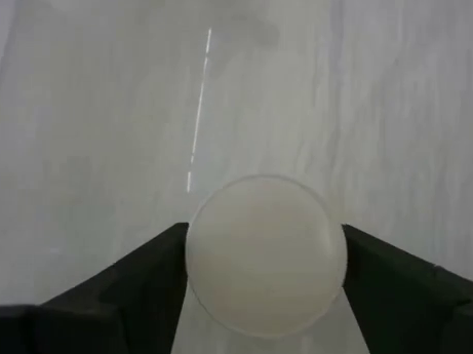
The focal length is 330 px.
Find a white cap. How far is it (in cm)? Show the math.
Position in the image: (266, 252)
Edge pixels: (217, 192), (313, 322)
Apparent size = √((313 - 217)² + (322 - 192)²) = 162 px
True size ≈ 4.2 cm
Distance = focal length · true size / apparent size = 330 · 4.2 / 162 = 8.6 cm
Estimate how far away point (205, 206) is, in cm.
9.2
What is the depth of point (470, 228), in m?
0.150
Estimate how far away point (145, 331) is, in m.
0.068
